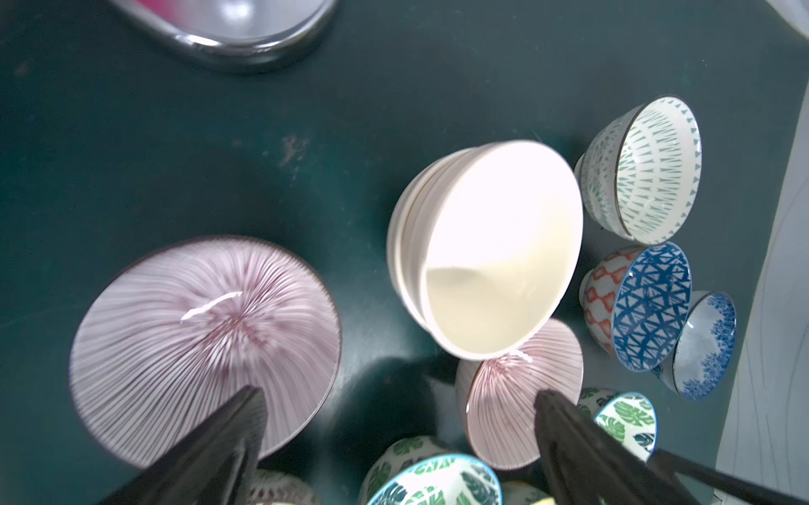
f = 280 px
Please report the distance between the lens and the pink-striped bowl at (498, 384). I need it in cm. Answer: 23.7cm
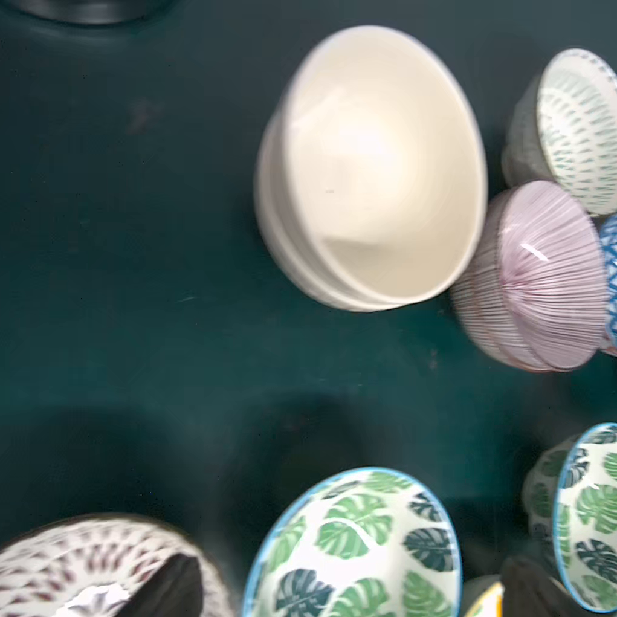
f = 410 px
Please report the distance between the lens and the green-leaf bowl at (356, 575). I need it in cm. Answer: 25.1cm
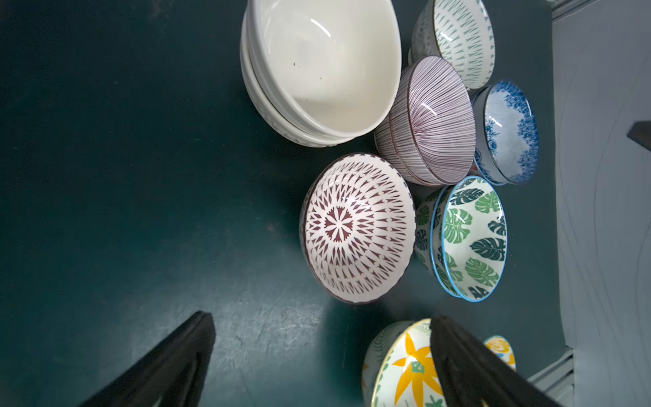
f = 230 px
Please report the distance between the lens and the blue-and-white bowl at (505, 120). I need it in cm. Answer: 29.0cm
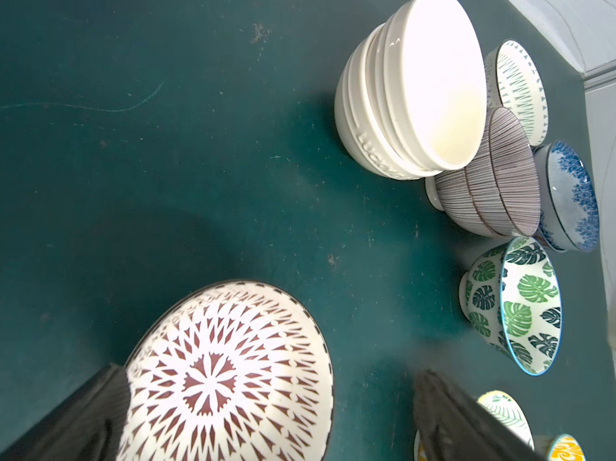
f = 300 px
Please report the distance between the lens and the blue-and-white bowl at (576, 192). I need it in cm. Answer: 35.2cm
